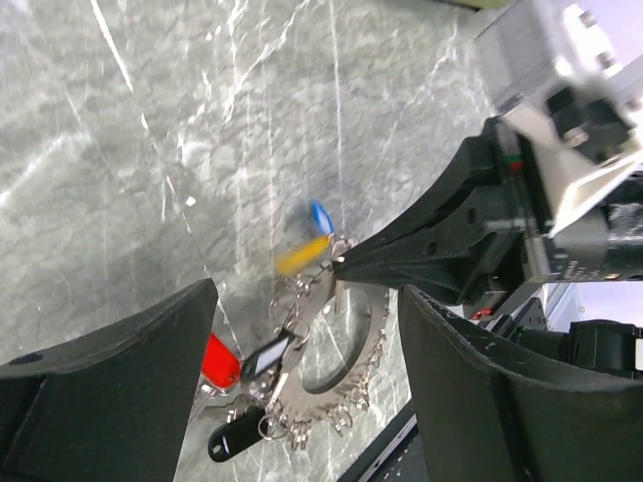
camera depth of the worktop @ 152,151: 0.248 m
point 415,304 depth estimate: 0.123 m
closer to viewer point 289,371 vs point 404,443: point 289,371
